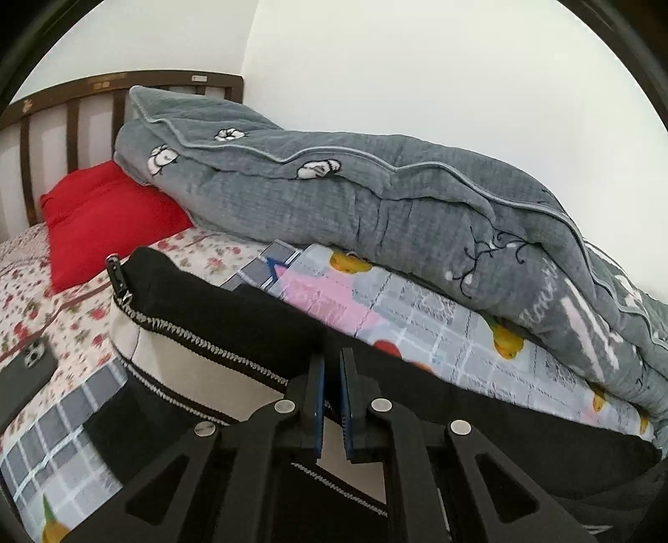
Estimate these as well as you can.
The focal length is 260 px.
Given the surface at (453,323) and the grey quilted comforter at (376,201), return the one farther from the camera.
(A) the grey quilted comforter at (376,201)
(B) the surface at (453,323)
=> (A) the grey quilted comforter at (376,201)
Given the surface at (301,431) and the surface at (295,105), return the one farther from the camera.
(A) the surface at (295,105)
(B) the surface at (301,431)
=> (A) the surface at (295,105)
Given the surface at (320,111) and the surface at (436,414), return the one farther from the camera.
(A) the surface at (320,111)
(B) the surface at (436,414)
=> (A) the surface at (320,111)
Given the surface at (437,195) and the surface at (326,98), return the one farther from the camera.
(A) the surface at (326,98)
(B) the surface at (437,195)
=> (A) the surface at (326,98)
I'd like to know the distance between the grey quilted comforter at (376,201) and the surface at (326,98).
(A) 312mm
(B) 219mm
(C) 446mm
(D) 636mm
=> (C) 446mm
How distant is the surface at (453,323) from the surface at (295,105)?
(A) 704mm
(B) 483mm
(C) 331mm
(D) 1027mm
=> (A) 704mm
